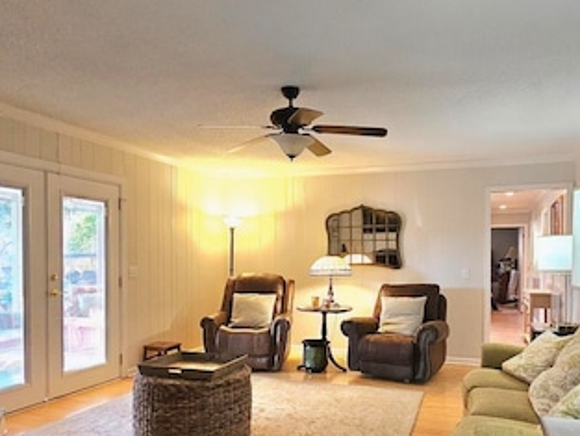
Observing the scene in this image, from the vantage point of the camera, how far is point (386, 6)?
7.96 ft

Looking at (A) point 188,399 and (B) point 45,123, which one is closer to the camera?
(A) point 188,399

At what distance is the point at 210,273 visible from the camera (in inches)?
266

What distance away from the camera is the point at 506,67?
3150mm

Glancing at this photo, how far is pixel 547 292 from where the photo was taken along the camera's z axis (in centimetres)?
710

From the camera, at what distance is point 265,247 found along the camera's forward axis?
6873mm

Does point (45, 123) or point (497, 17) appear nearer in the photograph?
point (497, 17)

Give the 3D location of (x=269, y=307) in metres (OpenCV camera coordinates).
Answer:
(-0.23, 1.04, 5.74)

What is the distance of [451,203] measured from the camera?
6.01 metres

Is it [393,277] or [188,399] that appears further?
[393,277]

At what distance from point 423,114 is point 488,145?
1453 mm

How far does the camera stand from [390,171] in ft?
20.7

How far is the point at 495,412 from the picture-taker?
2463mm

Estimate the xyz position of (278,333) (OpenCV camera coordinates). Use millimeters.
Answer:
(-114, 1262, 5396)

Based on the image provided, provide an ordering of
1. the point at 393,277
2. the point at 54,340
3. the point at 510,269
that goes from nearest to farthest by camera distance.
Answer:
the point at 54,340
the point at 393,277
the point at 510,269

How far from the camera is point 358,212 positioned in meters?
6.37

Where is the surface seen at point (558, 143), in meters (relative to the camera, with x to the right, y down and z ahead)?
(2.69, -0.71, 5.10)

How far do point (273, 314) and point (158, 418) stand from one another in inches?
110

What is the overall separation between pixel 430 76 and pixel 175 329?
4.17 meters

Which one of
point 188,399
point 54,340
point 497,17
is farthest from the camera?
point 54,340

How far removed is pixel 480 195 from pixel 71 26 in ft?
15.2

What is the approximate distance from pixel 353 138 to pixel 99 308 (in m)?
2.93

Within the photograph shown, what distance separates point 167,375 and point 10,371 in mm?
1709
